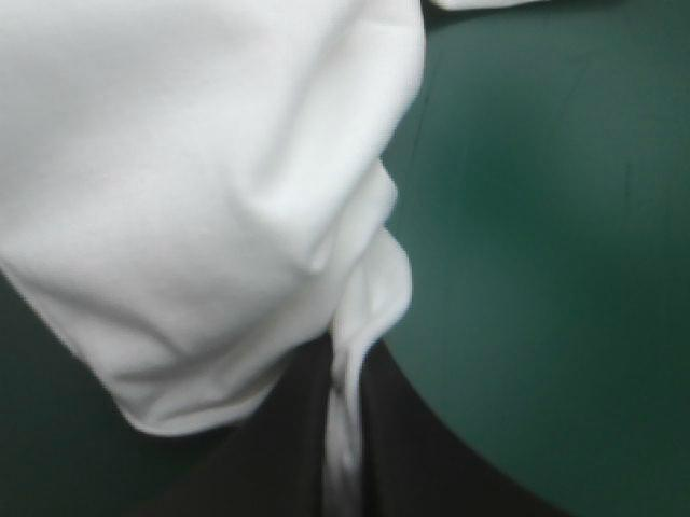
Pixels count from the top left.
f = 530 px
Depth to the spot at [326, 279], please. Use centimetres. Tell me briefly.
Looking through the camera, the spot at [326, 279] is about 10.4 centimetres away.
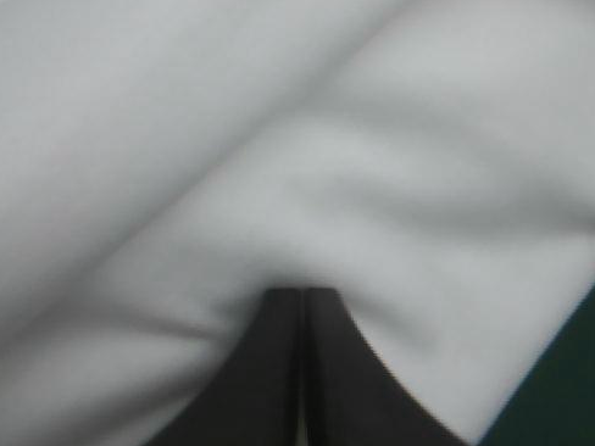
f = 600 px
Depth to the T-shirt @ [282, 130], please. Use centimetres. Tell me briefly.
Looking through the camera, the T-shirt @ [282, 130] is about 11.8 centimetres away.
